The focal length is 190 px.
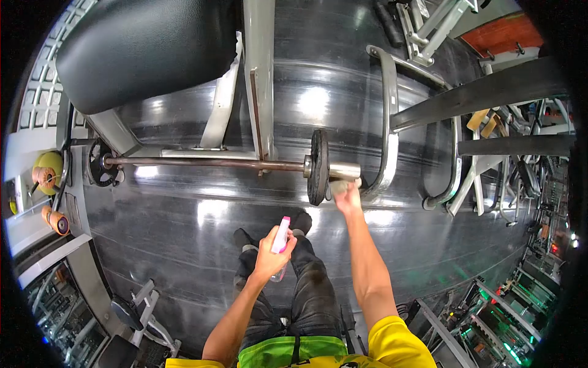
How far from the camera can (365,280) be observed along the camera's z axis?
0.362 meters

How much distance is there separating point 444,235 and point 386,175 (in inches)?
38.23

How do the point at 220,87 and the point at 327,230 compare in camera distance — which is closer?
the point at 220,87

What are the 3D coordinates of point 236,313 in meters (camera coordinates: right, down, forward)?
(-0.119, 0.262, 0.319)

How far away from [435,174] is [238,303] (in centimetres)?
145.1

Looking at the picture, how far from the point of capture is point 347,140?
105.4 cm

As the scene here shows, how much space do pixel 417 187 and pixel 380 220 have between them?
0.384 metres

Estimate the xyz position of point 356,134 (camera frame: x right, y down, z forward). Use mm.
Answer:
(374, -320, 1042)

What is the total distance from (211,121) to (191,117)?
0.285 m

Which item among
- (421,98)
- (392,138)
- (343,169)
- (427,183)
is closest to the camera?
(343,169)

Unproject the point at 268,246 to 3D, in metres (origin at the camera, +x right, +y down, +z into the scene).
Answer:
(-0.055, 0.126, 0.398)

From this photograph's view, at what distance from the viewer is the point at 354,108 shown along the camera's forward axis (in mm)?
1018

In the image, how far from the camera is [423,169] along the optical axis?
111.7cm

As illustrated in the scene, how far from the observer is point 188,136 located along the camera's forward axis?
1.045 meters

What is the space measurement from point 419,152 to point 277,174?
3.270 feet

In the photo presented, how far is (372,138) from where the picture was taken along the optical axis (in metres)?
1.055

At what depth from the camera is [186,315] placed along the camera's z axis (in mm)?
1230

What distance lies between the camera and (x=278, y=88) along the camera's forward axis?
0.977m

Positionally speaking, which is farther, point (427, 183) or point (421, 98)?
point (427, 183)

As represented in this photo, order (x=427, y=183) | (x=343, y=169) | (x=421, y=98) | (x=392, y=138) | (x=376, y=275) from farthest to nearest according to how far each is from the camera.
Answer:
(x=427, y=183) → (x=421, y=98) → (x=392, y=138) → (x=343, y=169) → (x=376, y=275)

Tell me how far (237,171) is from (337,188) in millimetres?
697

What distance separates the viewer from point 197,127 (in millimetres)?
1031
